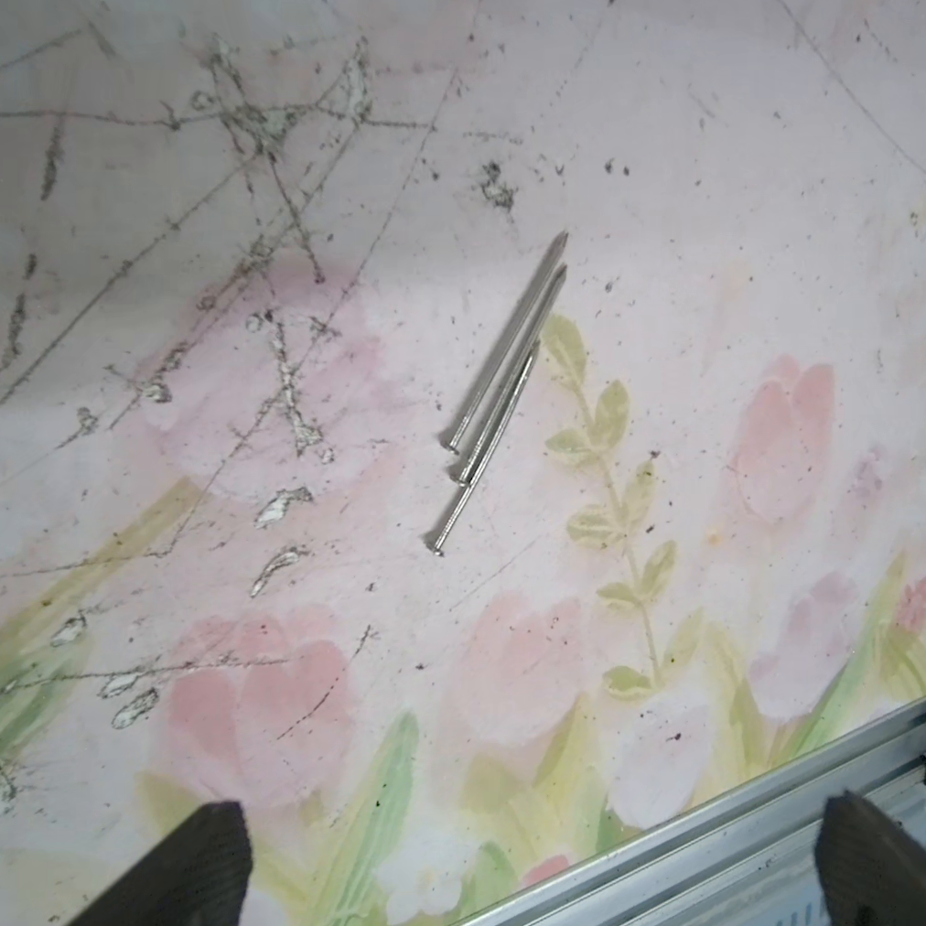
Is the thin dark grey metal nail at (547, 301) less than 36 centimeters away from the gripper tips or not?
yes
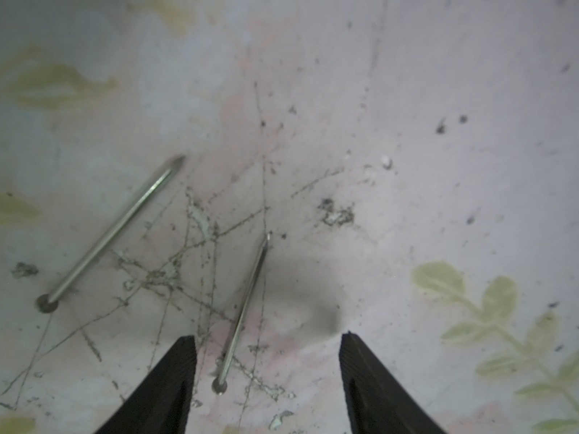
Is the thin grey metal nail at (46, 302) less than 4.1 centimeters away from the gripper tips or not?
no
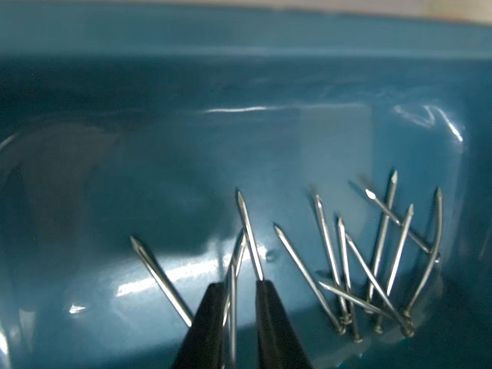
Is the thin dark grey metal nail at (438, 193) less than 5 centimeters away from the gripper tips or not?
no
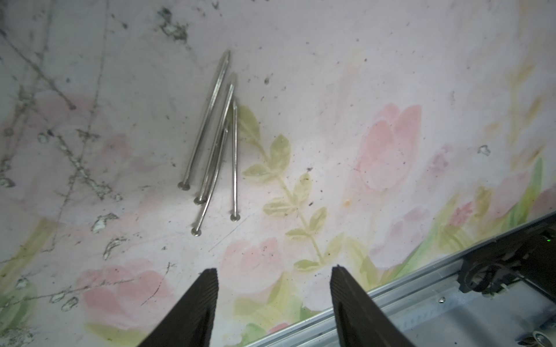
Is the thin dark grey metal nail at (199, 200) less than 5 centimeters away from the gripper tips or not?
no
